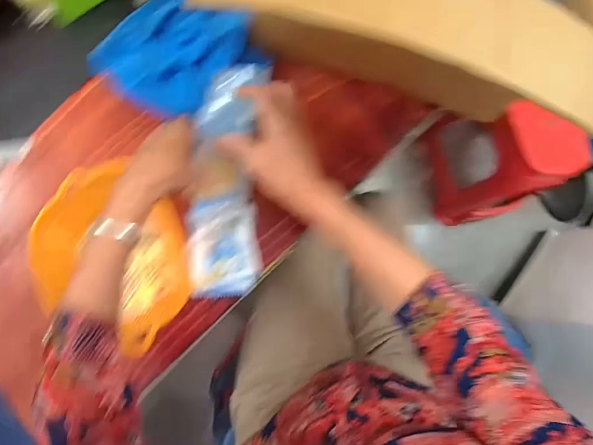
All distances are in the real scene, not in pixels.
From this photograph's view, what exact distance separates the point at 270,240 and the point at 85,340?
0.274 metres

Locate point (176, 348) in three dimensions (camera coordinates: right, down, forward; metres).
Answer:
(-0.157, 0.159, 0.425)

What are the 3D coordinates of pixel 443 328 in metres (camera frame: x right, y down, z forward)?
(0.141, 0.103, 0.317)

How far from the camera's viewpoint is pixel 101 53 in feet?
1.429

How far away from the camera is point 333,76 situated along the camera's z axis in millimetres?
470

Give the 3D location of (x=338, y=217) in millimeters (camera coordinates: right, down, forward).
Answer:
(42, -5, 363)

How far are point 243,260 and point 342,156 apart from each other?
7.13 inches

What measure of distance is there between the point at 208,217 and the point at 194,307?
4.68 inches

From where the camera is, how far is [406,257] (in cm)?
35.1

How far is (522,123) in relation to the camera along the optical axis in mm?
703

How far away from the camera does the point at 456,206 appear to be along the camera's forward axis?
1.070 meters

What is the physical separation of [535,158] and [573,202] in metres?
0.737

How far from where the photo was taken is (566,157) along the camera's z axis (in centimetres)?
73.6

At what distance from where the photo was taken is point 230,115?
434mm

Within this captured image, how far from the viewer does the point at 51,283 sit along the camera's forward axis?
338mm

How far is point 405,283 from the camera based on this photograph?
13.58 inches

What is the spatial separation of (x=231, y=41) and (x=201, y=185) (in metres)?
0.197
